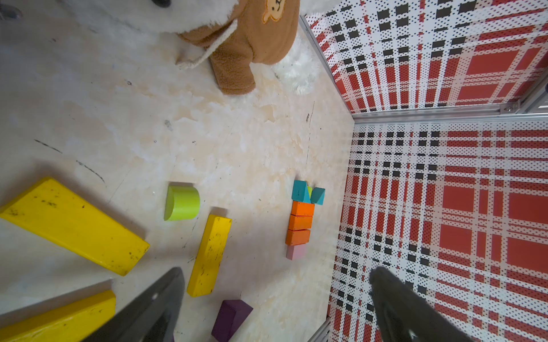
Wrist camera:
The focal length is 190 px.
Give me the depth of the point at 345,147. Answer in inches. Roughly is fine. 27 inches.
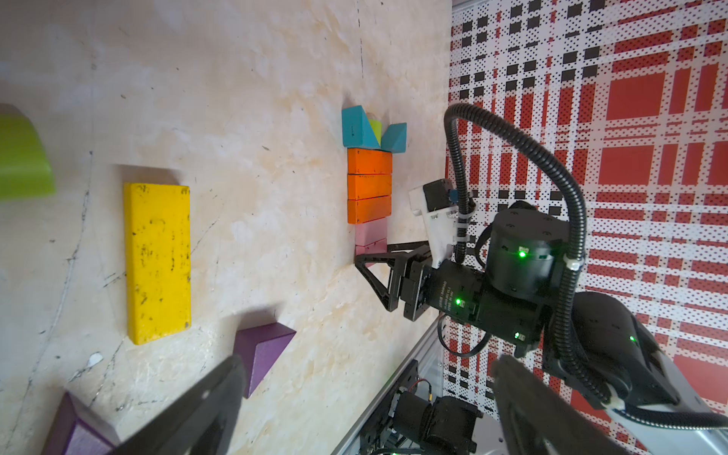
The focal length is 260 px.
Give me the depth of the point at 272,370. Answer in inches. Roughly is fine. 10 inches.
